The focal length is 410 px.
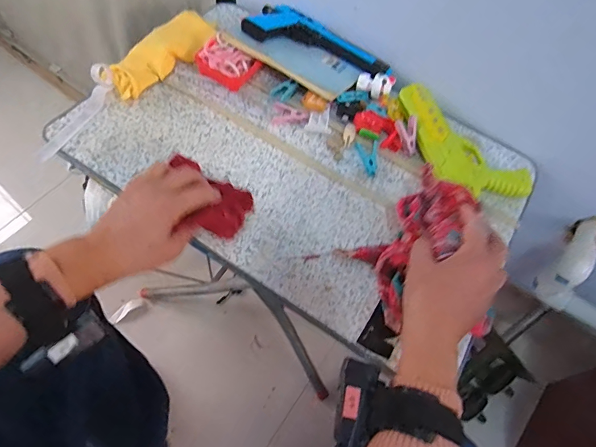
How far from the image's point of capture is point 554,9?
0.780m

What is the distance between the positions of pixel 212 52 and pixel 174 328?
571 mm

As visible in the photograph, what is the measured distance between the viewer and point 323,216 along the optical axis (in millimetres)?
521

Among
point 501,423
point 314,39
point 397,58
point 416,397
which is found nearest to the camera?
point 416,397

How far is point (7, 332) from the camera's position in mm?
330

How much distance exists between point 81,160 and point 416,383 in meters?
0.466

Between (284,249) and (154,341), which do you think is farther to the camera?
(154,341)

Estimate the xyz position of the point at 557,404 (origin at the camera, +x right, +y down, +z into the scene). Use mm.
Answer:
(483, 337, 758)

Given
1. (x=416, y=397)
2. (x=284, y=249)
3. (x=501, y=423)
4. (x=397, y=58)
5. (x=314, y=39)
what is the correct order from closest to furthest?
(x=416, y=397), (x=284, y=249), (x=314, y=39), (x=501, y=423), (x=397, y=58)

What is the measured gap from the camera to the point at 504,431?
2.632 ft

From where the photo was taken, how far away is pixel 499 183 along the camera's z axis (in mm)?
546

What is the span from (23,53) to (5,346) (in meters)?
1.230

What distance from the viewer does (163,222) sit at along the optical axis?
0.418m

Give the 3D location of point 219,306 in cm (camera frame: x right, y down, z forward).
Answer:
(-17.2, 18.1, 89.0)

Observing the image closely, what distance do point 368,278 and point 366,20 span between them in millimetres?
614

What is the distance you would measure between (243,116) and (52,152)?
251mm

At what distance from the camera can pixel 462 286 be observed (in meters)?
0.373

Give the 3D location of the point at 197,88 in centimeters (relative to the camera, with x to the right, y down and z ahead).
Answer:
(-14.9, -19.9, 60.0)

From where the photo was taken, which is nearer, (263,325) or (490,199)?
(490,199)

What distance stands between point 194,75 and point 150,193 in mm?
270

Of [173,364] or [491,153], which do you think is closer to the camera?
[491,153]

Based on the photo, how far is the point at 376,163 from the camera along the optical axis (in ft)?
1.843

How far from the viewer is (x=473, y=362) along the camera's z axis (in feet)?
2.535
